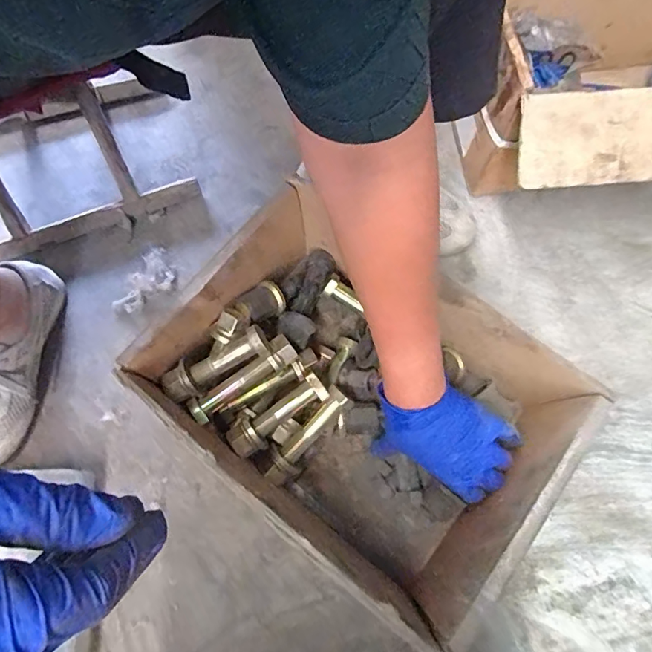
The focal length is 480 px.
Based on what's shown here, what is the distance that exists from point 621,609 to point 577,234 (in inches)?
17.96

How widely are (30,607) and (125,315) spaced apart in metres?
0.511

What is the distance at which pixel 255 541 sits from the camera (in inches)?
22.04

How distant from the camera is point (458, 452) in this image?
0.472 m

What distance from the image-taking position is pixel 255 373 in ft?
1.666

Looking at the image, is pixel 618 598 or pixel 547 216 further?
pixel 547 216

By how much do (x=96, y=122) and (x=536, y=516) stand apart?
65.9 centimetres

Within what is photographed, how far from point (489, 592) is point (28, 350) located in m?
0.539

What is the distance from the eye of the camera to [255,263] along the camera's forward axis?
0.524 metres

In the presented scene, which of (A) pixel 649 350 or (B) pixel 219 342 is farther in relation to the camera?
(A) pixel 649 350

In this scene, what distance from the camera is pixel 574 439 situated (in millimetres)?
431

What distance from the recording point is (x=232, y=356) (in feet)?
1.605

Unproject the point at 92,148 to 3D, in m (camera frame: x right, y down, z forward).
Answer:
(-0.361, -0.274, 0.711)

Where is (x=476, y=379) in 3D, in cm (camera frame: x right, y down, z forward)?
(17.9, 6.4, 58.3)

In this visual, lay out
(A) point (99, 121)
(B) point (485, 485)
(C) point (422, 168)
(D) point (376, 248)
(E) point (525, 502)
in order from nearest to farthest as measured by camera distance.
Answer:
(C) point (422, 168) < (D) point (376, 248) < (E) point (525, 502) < (B) point (485, 485) < (A) point (99, 121)

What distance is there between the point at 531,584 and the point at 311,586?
24.5cm

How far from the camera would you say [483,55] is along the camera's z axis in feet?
1.140

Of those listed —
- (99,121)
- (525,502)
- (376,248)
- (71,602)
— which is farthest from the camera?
(99,121)

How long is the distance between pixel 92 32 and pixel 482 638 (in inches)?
25.20

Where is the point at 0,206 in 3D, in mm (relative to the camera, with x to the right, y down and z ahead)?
(-432, -159, 610)

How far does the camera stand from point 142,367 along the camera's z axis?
466mm

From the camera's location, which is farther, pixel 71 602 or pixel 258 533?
pixel 258 533

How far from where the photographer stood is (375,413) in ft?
1.808
